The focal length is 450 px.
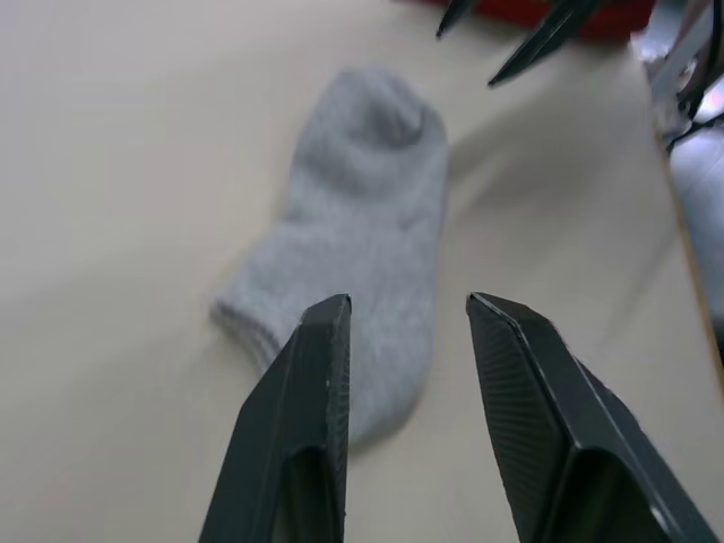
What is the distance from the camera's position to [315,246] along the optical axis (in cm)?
22.2

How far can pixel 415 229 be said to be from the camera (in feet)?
0.788

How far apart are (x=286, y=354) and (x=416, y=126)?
0.219 meters

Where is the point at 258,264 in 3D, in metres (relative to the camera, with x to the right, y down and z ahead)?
(-0.047, -0.003, 0.208)

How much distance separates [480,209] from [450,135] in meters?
0.068

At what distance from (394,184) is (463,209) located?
43 mm

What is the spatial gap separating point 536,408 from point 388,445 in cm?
9.7

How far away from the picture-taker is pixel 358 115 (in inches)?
10.24

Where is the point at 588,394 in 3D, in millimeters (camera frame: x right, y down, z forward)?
(32, 17, 62)

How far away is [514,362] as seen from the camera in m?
0.072

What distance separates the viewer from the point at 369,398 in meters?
0.170

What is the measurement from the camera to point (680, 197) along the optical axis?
309 mm

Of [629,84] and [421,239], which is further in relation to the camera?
[629,84]

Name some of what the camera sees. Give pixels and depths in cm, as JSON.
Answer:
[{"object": "socks", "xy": [363, 225], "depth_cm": 23.7}]

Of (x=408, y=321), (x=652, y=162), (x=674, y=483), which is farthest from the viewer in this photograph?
(x=652, y=162)

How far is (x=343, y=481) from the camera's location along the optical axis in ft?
0.223

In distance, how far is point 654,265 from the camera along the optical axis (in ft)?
0.863

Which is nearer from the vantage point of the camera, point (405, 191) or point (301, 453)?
point (301, 453)
